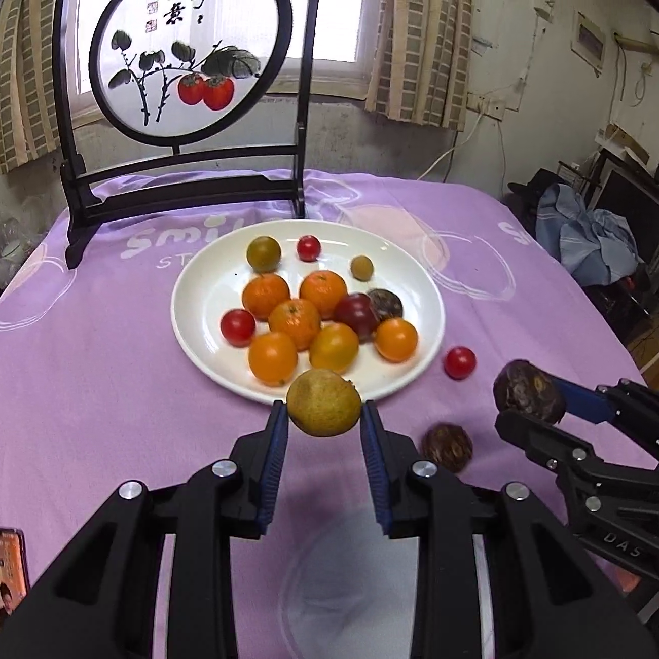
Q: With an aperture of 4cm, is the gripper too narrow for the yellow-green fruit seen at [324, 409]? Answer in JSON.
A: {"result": false}
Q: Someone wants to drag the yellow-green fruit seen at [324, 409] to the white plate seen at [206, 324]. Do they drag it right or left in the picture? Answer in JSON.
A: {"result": "left"}
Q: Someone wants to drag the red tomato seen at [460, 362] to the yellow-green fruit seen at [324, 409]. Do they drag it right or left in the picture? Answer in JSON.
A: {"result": "left"}
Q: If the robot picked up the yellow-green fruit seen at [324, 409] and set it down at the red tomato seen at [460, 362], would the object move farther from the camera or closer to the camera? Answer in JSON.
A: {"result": "farther"}
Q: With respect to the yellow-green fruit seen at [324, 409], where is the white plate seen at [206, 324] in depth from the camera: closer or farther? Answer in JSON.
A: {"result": "farther"}
